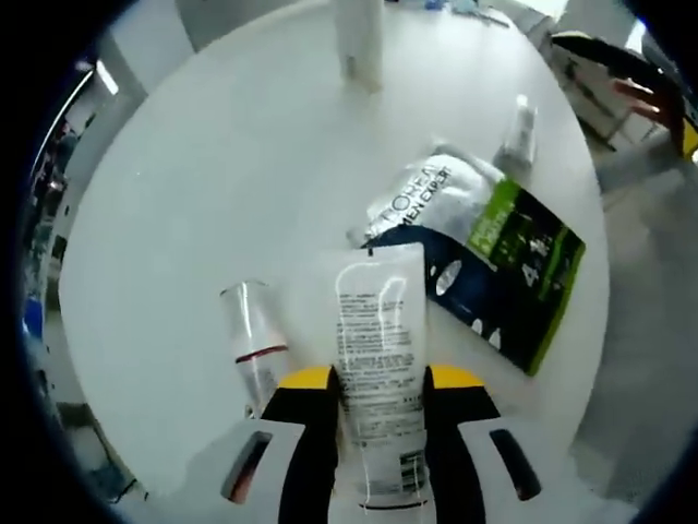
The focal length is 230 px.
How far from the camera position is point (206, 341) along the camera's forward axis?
0.418 feet

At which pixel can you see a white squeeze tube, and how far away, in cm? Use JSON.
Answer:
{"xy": [376, 317], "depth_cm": 12.3}

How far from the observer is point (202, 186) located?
0.529 feet

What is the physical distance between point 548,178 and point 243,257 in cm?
26.3

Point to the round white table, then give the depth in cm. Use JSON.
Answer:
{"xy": [218, 164], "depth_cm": 16.7}

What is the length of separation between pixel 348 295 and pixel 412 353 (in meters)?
0.048

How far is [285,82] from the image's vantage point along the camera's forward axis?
0.654ft

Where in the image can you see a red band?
[261,353]

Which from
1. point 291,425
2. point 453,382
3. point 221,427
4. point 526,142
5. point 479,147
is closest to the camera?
point 291,425

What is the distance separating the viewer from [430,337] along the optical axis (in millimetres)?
127

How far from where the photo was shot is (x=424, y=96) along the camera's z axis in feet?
0.596

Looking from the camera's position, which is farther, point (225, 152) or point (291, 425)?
point (225, 152)

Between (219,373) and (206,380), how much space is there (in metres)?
0.016

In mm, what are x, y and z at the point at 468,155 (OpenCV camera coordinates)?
(77, -91, 159)

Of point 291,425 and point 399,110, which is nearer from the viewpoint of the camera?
point 291,425

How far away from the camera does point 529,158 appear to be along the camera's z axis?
0.131m

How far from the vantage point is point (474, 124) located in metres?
0.171

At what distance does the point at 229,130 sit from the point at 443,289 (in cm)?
25.7

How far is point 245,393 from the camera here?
0.119 metres

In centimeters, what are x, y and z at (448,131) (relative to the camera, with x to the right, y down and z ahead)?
(6.6, -11.9, 16.8)
